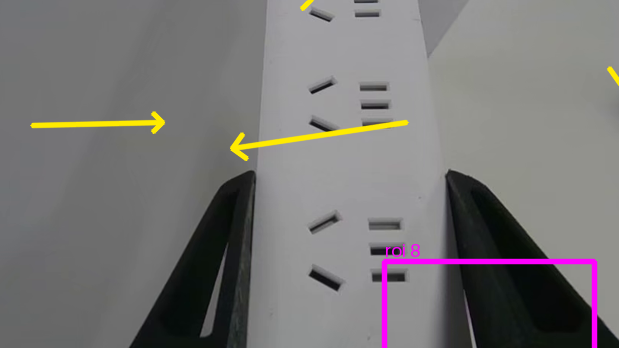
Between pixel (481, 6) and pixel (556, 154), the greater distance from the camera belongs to pixel (481, 6).
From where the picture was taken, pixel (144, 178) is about 28.2 cm away.
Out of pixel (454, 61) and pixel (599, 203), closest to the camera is pixel (599, 203).
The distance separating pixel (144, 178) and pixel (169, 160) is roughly 1.9 cm.
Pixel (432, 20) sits 53.0 cm from the camera.
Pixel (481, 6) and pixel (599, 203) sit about 28.5 cm from each other.
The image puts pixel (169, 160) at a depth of 29.1 cm.
